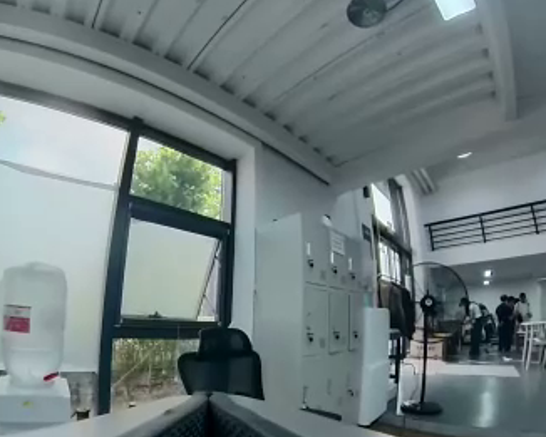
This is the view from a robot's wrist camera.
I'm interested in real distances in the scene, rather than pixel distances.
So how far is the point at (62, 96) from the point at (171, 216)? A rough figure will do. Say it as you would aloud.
one hundred nineteen centimetres

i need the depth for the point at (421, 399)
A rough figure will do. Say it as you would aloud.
two hundred three centimetres

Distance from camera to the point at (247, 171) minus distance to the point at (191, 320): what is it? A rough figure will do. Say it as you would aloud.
fifty-seven centimetres

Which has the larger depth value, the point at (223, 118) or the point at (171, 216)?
the point at (223, 118)

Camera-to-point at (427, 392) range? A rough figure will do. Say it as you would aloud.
two hundred fifty-one centimetres

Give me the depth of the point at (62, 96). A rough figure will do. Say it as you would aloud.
one hundred thirty-four centimetres

